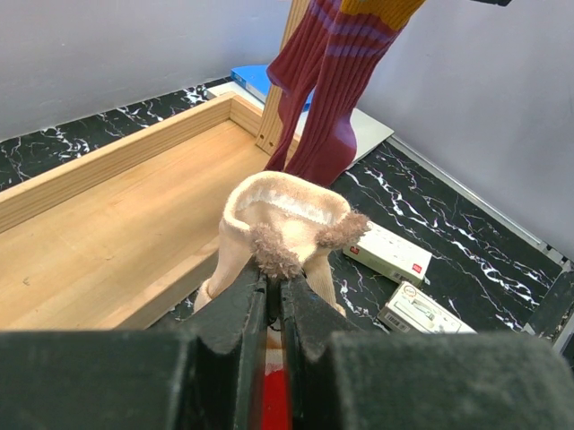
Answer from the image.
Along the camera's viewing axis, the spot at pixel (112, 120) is 65.9 cm out.
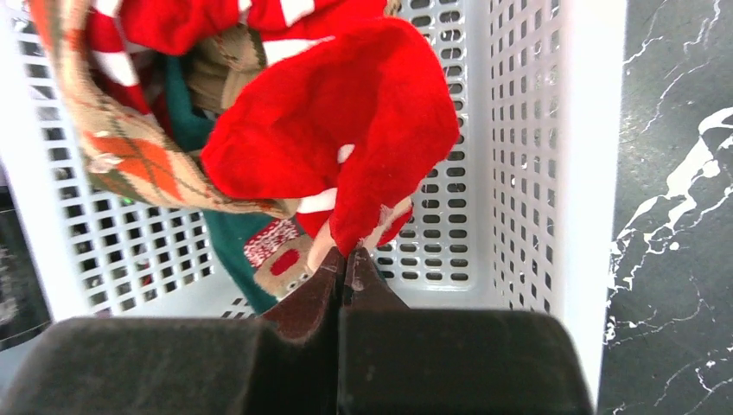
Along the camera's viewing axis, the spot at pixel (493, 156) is 20.1 cm out.
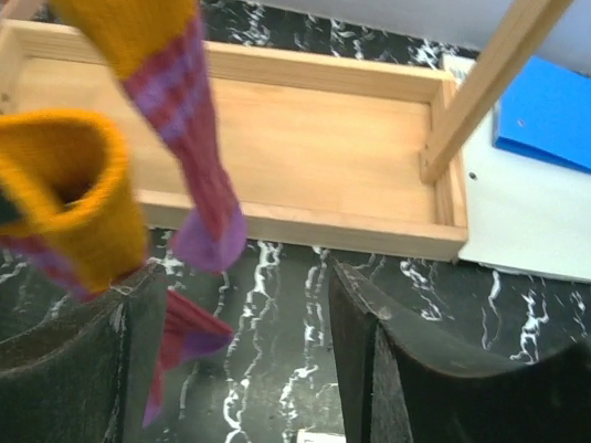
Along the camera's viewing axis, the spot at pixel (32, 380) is 6.2 cm out.
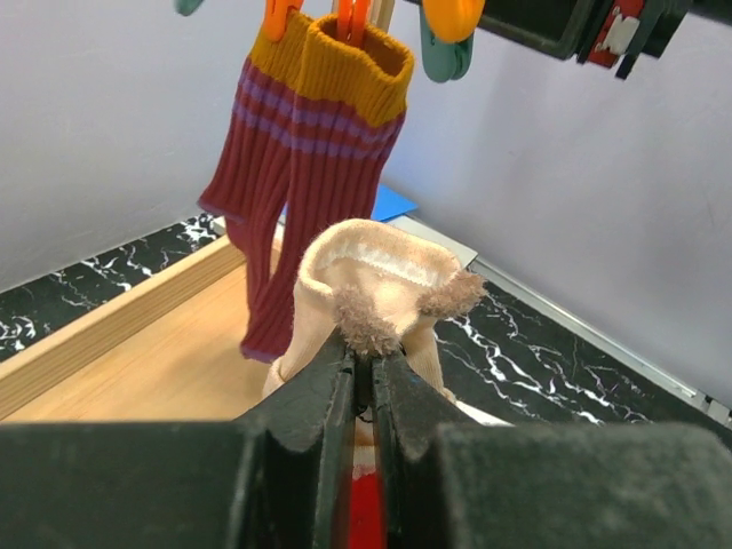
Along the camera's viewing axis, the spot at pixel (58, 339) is 45.9 cm out.
